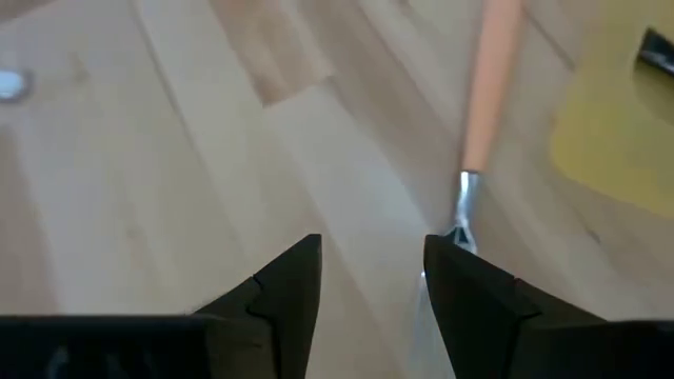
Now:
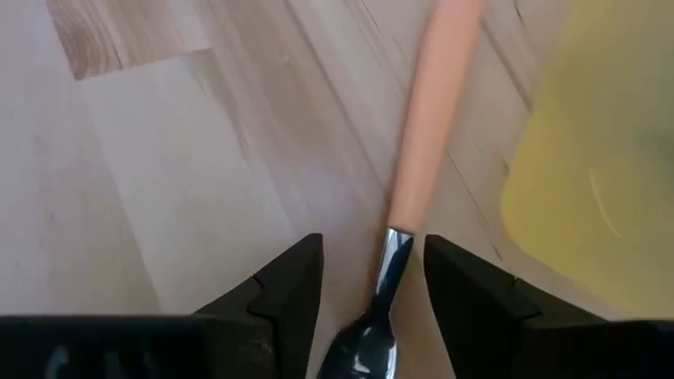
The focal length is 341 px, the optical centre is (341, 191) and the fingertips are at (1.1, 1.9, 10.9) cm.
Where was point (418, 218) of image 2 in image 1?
[483, 162]
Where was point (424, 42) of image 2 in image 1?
[477, 39]
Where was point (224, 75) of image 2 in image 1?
[343, 90]
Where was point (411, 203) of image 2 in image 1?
[475, 151]
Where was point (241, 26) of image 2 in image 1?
[349, 56]
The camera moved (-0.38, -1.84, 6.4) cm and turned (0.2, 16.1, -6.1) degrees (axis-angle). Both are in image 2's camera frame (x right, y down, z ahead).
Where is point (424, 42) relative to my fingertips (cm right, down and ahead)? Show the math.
Match in image 1: (477, 39)
Lens distortion: small
Without the rotation = (477, 39) rotated by (-0.2, -16.1, 6.1) degrees = (389, 61)
Parallax in x = 389 - 424 = -35 px
Pixels from centre = 389 - 341 = 48 px
Depth = (focal length * move right - pixels from centre * move ahead) / parallax = (341 * (-0.38) - 48 * 6.4) / (-35) = (-129.58 - 307.2) / (-35) = -436.78 / (-35) = 12.5 cm
Right of the camera = (x - centre x) * depth / focal length = (424 - 341) * 12.5 / 341 = 3.0 cm
Down from the camera = (y - centre y) * depth / focal length = (42 - 191) * 12.5 / 341 = -5.5 cm
From the fingertips = (right, down, depth) - fingertips = (3.0, -5.5, 12.5) - (1.1, 1.9, 10.9) = (1.9, -7.4, 1.6) cm
Is that point where the fingertips would close? no
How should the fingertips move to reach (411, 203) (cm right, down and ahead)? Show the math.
Match in image 1: (475, 151)
Lens distortion: small
Without the rotation = (475, 151) rotated by (-0.2, -16.1, 6.1) degrees = (376, 163)
Parallax in y = 163 - 203 = -40 px
Pixels from centre = 163 - 191 = -28 px
Depth = (focal length * move down - pixels from centre * move ahead) / parallax = (341 * (-1.84) - (-28) * 6.4) / (-40) = (-627.44 - (-179.2)) / (-40) = -448.24 / (-40) = 11.2 cm
Right of the camera = (x - centre x) * depth / focal length = (411 - 341) * 11.2 / 341 = 2.3 cm
Down from the camera = (y - centre y) * depth / focal length = (203 - 191) * 11.2 / 341 = 0.4 cm
From the fingertips = (right, down, depth) - fingertips = (2.3, 0.4, 11.2) - (1.1, 1.9, 10.9) = (1.2, -1.5, 0.3) cm
Is that point where the fingertips would close? maybe
